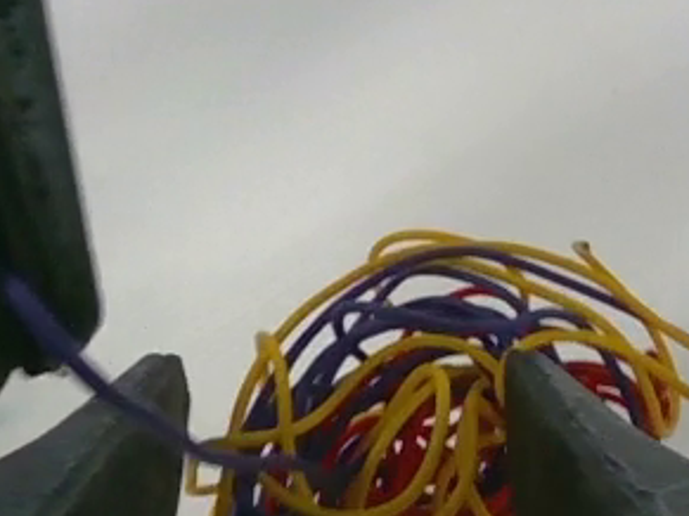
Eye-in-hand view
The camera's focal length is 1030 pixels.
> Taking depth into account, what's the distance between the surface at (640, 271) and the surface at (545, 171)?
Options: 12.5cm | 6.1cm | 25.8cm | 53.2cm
6.1cm
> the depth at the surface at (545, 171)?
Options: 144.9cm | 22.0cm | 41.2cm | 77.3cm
41.2cm
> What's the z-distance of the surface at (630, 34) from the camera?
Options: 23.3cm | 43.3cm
43.3cm
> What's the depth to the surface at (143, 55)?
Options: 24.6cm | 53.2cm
53.2cm
